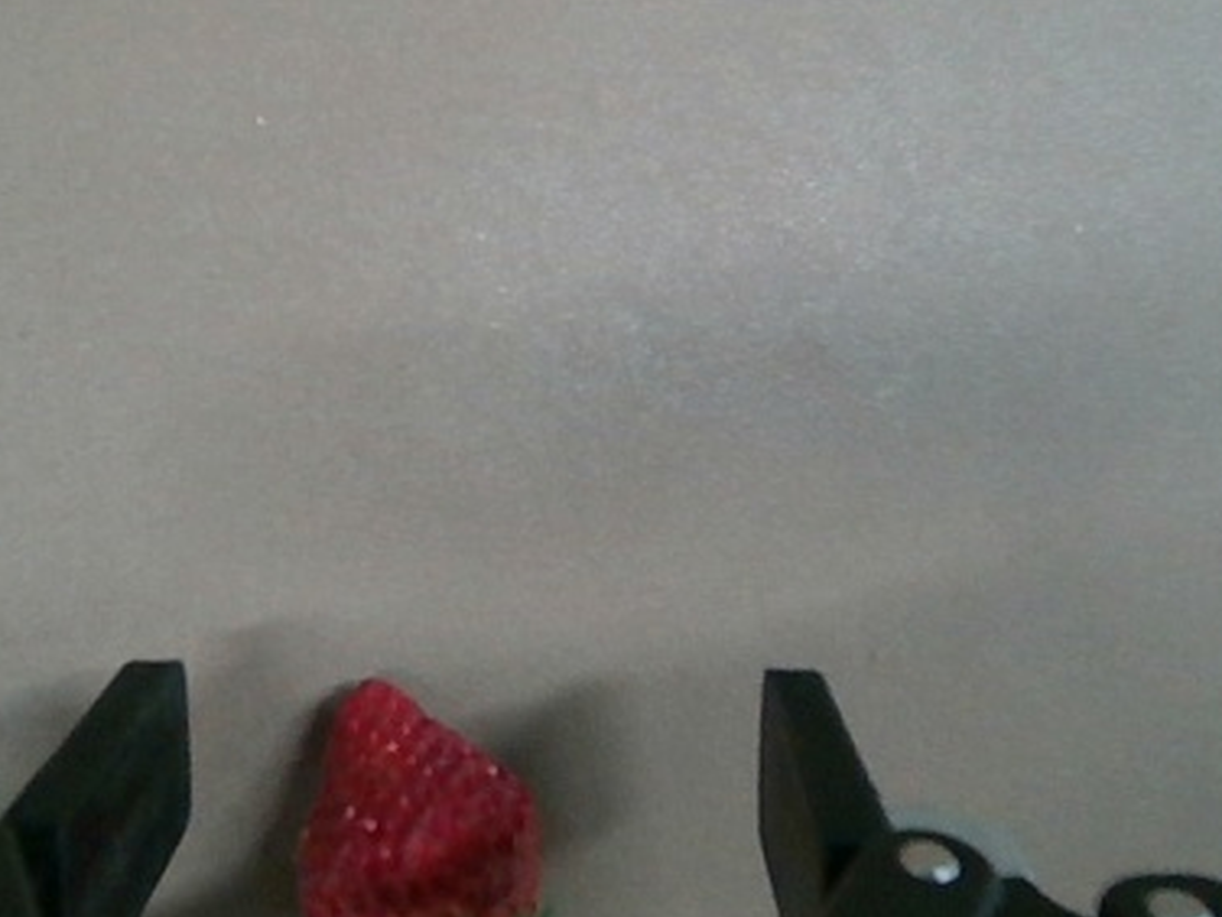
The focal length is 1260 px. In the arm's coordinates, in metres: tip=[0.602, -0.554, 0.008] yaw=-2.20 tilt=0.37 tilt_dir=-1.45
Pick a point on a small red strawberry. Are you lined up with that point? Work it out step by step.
Small red strawberry: pixel (420, 853)
Going straight down, the gripper lands at: (473, 763)
Gap right in the picture ~ -0.009 m
Gap up in the picture ~ -0.006 m
Picture right, in the arm's axes = (cos(yaw), sin(yaw)) = (cos(-2.20), sin(-2.20)) = (-0.589, -0.808)
Picture up, in the arm's axes = (-sin(yaw), cos(yaw)) = (0.808, -0.589)
Move = gap right * picture right + gap up * picture up = -0.009 * (-0.589, -0.808) + (-0.006) * (0.808, -0.589) = (0.000, 0.011) m
New position = tip + move = (0.602, -0.554) + (0.000, 0.011) = (0.602, -0.543) m
Distance to move = sqrt(0.000**2 + 0.011**2) = 0.011 m
Lined up (within 0.02 m)? 0.011 < 0.02, so yes
